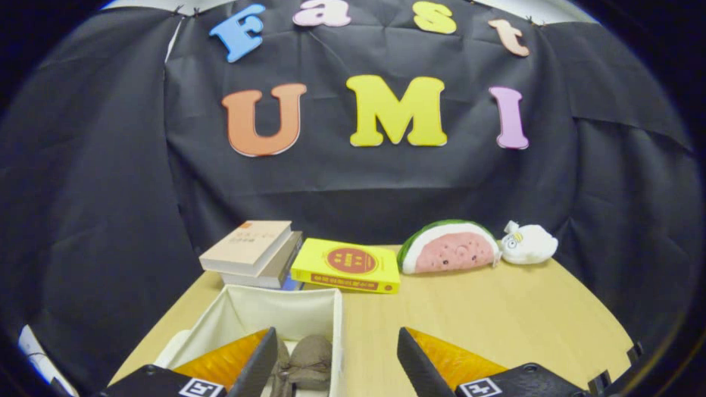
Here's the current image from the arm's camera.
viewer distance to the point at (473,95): 32.2 inches.
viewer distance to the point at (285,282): 20.9 inches.
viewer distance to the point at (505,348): 12.0 inches.
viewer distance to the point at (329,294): 12.1 inches.
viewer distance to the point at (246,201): 35.1 inches.
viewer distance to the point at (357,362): 12.6 inches.
